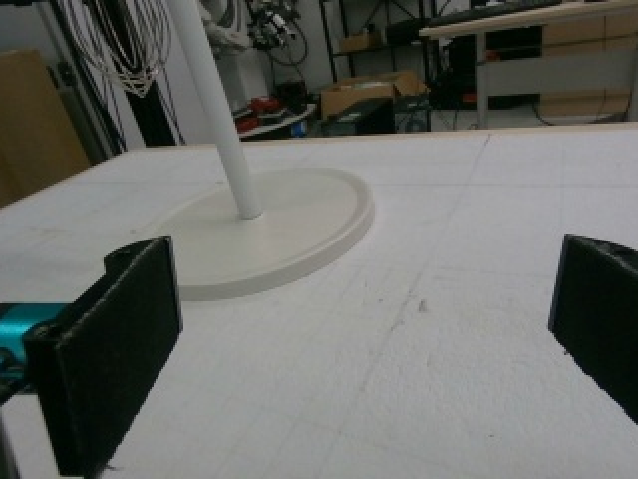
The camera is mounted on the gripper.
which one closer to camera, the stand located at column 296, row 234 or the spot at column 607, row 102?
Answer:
stand located at column 296, row 234
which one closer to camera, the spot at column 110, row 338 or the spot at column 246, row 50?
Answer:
spot at column 110, row 338
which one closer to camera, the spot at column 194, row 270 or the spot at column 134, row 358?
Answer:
spot at column 134, row 358
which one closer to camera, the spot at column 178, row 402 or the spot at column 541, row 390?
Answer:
spot at column 541, row 390
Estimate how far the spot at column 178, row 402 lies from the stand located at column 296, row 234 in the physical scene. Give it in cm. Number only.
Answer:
14.7
